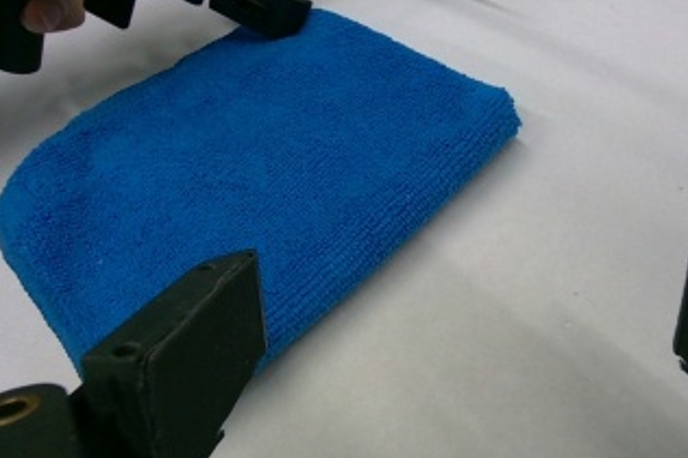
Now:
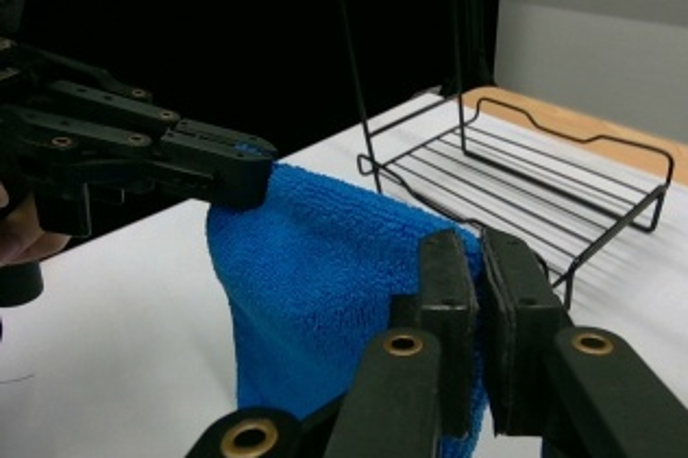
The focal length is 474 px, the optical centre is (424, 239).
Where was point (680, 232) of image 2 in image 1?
out of view
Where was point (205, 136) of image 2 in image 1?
moved
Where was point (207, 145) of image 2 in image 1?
moved
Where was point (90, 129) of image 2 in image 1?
moved
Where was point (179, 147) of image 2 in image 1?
moved
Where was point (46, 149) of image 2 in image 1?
moved
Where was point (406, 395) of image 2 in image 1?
on the gripper
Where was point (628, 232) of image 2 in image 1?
out of view
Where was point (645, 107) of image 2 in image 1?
out of view
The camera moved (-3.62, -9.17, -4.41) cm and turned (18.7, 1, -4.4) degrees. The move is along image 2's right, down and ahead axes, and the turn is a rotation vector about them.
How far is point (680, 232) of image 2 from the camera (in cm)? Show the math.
Same point in image 1: out of view, so can't triangulate
Depth: about 35.0 cm
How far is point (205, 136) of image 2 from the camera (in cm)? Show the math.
Same point in image 1: it moved, so can't triangulate
Depth: about 18.5 cm
